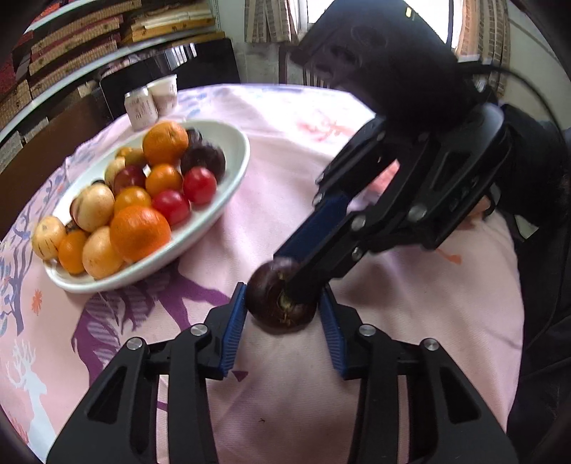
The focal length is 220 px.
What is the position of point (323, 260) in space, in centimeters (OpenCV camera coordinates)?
(1.9, 1.2, 10.0)

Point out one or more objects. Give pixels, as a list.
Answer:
- dark brown water chestnut (276,310)
- white plate (209,210)

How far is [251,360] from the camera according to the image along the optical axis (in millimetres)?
108

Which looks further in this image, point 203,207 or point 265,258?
point 203,207

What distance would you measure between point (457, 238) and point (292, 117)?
279mm

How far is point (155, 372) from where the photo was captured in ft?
0.197

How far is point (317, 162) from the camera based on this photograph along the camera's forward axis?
0.688 ft

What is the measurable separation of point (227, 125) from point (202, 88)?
409mm

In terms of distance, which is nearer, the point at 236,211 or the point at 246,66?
the point at 236,211

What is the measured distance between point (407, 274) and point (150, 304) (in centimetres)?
18.0

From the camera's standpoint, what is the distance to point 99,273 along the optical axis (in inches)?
4.56

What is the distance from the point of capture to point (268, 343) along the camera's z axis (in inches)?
4.49

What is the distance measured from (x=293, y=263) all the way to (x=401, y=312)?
7.4 cm

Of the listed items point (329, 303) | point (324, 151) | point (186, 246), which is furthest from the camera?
point (324, 151)

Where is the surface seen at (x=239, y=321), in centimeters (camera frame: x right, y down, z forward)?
(-2.1, 4.2, 10.1)

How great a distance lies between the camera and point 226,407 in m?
0.090

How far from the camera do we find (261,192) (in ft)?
0.645

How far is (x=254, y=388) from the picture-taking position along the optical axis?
0.097m
